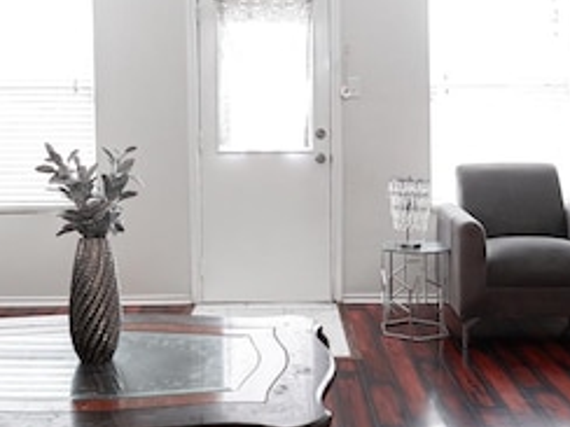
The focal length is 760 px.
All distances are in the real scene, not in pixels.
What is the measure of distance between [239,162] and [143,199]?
0.67 metres

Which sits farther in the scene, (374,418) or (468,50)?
(468,50)

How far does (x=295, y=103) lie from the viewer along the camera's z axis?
16.3 ft

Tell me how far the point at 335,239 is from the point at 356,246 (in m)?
0.15

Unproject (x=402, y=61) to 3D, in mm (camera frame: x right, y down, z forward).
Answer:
(781, -1010, 4929)

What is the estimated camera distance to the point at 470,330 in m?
4.42

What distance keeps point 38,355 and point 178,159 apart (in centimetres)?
271

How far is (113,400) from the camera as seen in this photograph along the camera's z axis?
201cm

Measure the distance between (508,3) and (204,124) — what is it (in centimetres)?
218

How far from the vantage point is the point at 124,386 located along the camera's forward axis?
83.3 inches

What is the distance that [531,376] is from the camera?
12.1 ft

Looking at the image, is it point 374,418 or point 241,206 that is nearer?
point 374,418

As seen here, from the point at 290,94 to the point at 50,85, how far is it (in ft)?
5.16

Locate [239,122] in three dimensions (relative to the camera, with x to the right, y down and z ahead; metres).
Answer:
(-0.30, -0.61, 4.98)

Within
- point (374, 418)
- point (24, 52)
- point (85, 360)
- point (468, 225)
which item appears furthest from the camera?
point (24, 52)

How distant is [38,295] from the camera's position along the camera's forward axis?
5.09 metres

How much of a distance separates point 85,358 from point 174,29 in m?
3.08

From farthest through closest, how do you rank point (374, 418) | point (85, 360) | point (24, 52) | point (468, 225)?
point (24, 52)
point (468, 225)
point (374, 418)
point (85, 360)

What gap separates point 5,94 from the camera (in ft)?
16.3

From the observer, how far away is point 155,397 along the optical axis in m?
2.02

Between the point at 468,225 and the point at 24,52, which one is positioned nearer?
the point at 468,225

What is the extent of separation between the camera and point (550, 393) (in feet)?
11.4

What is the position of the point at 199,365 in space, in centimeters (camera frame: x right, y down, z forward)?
(-25, 44, 228)
